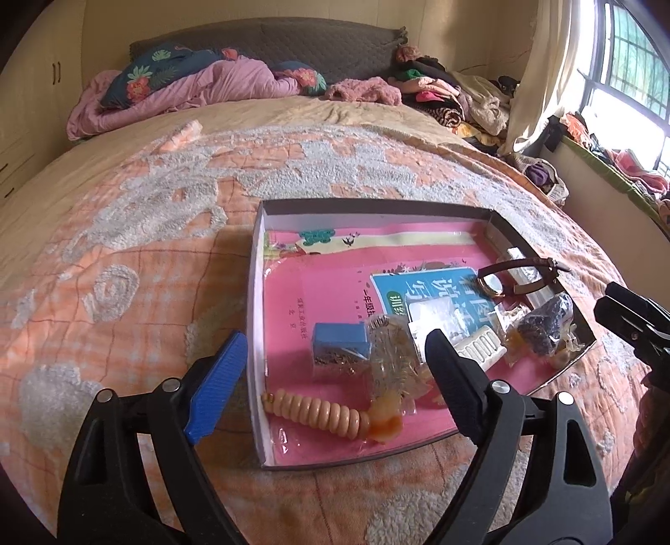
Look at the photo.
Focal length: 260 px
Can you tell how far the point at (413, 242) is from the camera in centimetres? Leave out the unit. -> 27.7
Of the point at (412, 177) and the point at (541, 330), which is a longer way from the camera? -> point at (412, 177)
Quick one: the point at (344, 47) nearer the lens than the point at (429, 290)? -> no
